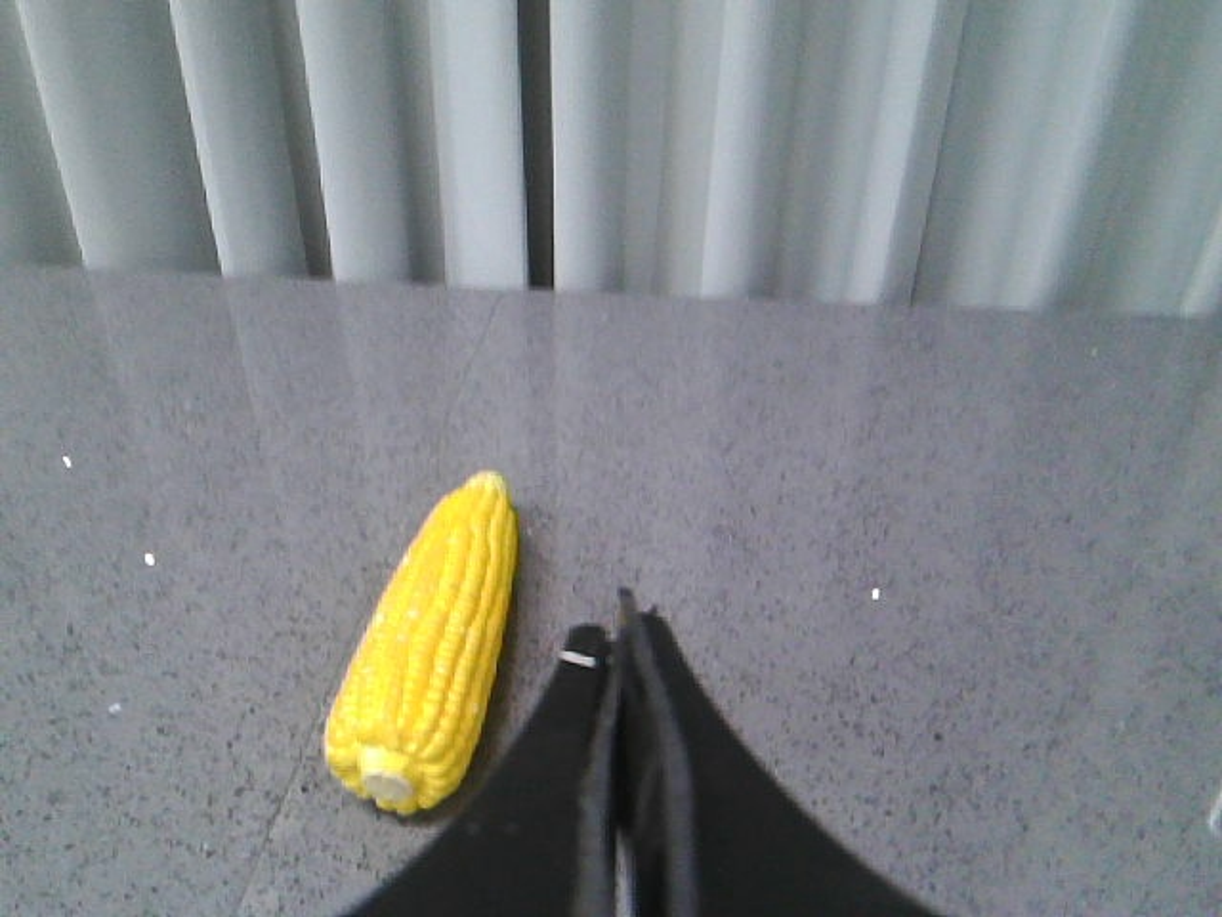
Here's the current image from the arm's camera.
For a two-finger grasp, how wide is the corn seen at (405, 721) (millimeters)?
about 48 millimeters
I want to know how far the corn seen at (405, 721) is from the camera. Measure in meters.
about 0.310 meters
